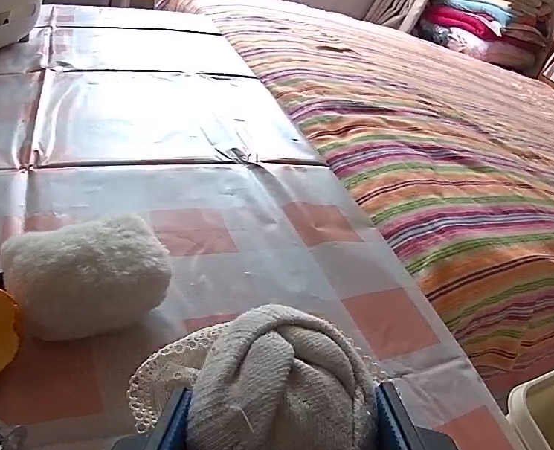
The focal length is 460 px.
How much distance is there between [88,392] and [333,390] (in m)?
0.160

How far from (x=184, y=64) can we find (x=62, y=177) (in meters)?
0.359

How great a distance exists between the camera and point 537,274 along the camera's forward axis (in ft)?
1.469

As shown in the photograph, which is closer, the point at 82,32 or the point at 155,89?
the point at 155,89

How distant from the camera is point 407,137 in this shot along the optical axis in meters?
0.599

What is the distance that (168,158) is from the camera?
41.4 centimetres

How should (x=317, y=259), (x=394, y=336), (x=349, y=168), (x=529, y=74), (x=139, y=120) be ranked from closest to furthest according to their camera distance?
1. (x=394, y=336)
2. (x=317, y=259)
3. (x=139, y=120)
4. (x=349, y=168)
5. (x=529, y=74)

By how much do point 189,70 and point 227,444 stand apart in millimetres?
610

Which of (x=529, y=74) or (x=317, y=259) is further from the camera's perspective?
(x=529, y=74)

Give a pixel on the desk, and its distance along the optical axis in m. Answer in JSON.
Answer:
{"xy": [149, 130], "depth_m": 0.452}

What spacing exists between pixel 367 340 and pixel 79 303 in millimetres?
182

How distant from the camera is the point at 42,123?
0.415 meters

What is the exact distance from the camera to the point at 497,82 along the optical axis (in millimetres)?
1497

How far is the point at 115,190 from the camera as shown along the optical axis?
354mm

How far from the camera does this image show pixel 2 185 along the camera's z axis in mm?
322

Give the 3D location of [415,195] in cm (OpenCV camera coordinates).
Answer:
(14.8, -3.3, 47.6)

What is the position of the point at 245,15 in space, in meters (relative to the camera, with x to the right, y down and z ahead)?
(-0.080, -0.536, 1.075)

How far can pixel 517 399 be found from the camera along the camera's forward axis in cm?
27.0
